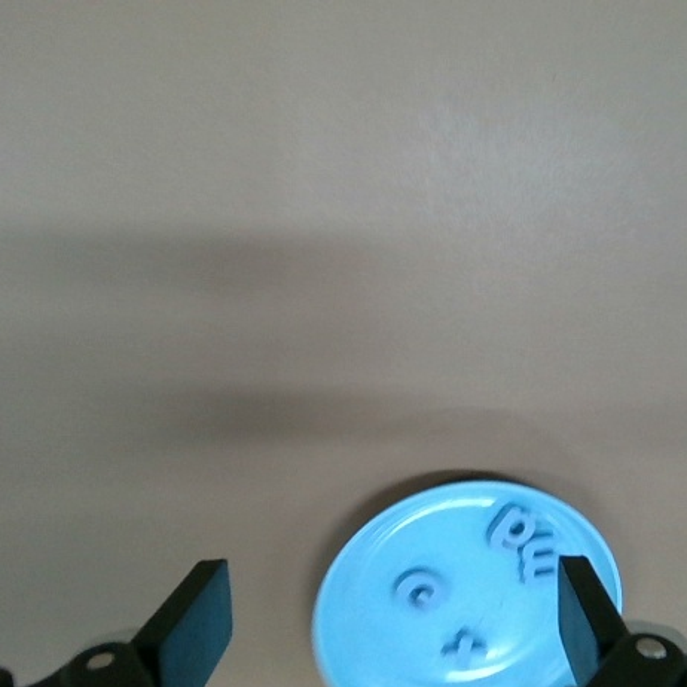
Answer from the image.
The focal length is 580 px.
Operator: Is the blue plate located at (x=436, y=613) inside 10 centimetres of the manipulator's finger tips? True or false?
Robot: false
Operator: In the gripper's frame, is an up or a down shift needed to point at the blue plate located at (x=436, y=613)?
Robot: down
